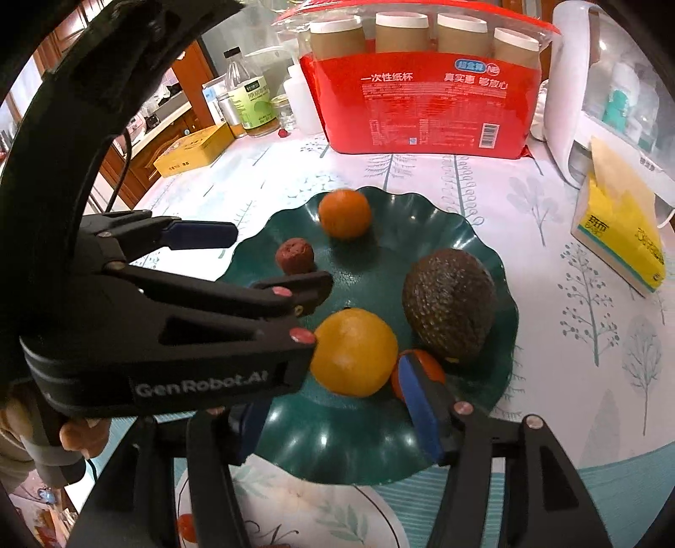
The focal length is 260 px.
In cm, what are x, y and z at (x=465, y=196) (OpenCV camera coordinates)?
(13.7, -10.2, 24.2)

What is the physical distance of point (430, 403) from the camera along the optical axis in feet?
0.26

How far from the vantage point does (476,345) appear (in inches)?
5.23

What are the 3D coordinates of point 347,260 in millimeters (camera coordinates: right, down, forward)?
(8, -25, 219)

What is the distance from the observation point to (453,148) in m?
0.27

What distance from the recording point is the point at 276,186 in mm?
313

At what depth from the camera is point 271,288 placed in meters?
0.09

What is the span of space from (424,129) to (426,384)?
291 mm

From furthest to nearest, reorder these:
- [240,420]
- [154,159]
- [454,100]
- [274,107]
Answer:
[154,159], [274,107], [454,100], [240,420]

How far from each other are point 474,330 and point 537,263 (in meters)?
0.13

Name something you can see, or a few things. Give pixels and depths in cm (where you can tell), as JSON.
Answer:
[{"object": "dark green wavy plate", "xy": [338, 450], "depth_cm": 14.1}, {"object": "avocado", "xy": [449, 305], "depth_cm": 13.1}, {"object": "large mandarin", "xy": [344, 213], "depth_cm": 20.2}, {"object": "white patterned plate", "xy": [317, 519]}, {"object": "yellow orange", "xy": [353, 352], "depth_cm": 13.2}, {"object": "wrinkled dark red fruit", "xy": [295, 254], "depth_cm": 20.4}]

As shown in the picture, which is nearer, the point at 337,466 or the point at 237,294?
the point at 237,294

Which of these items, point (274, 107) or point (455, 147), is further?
point (274, 107)

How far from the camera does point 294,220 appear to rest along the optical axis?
9.31 inches

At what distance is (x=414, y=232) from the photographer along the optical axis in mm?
213

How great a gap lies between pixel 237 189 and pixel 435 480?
0.40 metres

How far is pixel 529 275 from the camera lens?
184 mm

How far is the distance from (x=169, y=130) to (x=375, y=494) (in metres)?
1.66
